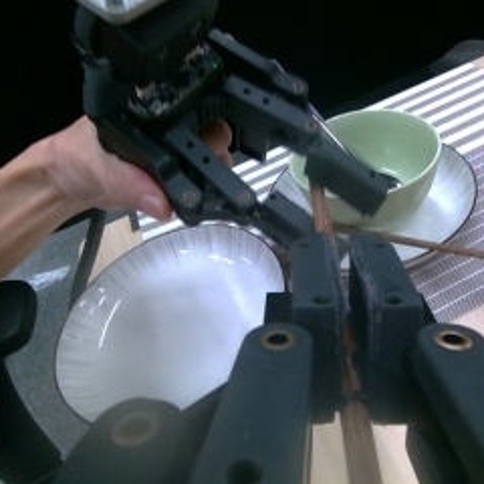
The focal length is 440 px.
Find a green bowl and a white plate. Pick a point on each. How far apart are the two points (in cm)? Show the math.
Green bowl: at (390, 138), depth ≈ 39.0 cm
White plate: at (168, 309), depth ≈ 36.9 cm
Offset in the image plane ≈ 24.3 cm
Depth offset = 39.0 − 36.9 = 2.1 cm
Straight-line distance = √(offset in the image plane² + depth offset²) = √(24.3² + 2.1²) = 24.4 cm
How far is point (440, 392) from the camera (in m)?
0.062
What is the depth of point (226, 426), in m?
0.053
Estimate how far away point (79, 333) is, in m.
0.341
